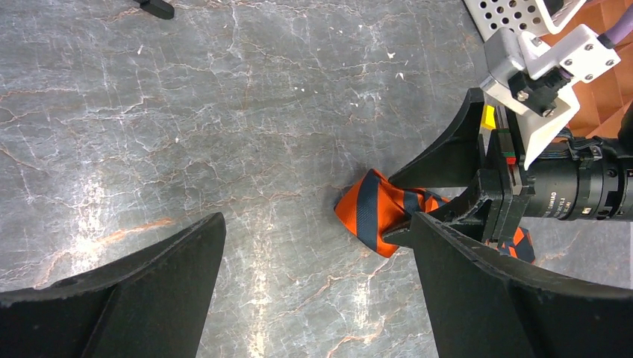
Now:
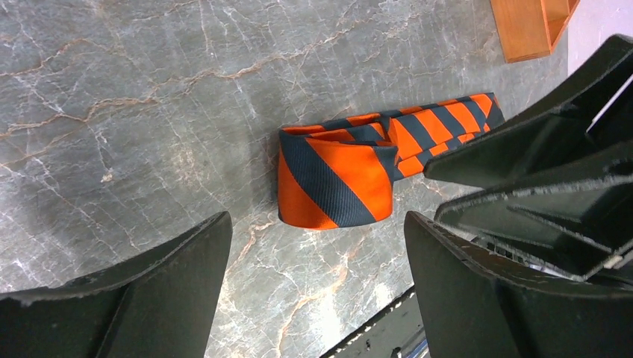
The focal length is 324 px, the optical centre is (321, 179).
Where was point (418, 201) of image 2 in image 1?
hidden
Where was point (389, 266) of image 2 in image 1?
[415, 338]
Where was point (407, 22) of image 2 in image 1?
hidden
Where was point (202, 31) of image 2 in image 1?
[331, 163]
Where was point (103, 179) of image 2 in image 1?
[268, 229]
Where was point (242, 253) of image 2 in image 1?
[319, 290]
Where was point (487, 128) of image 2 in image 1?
[520, 253]
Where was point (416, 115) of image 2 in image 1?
hidden
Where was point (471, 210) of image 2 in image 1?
moved
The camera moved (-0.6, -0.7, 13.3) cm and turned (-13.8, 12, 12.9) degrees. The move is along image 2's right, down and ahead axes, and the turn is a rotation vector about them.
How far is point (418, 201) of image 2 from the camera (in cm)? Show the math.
Match in image 1: hidden, so can't triangulate
Depth ≈ 30.0 cm
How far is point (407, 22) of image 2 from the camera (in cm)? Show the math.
Match in image 1: hidden, so can't triangulate
Depth ≈ 27.4 cm
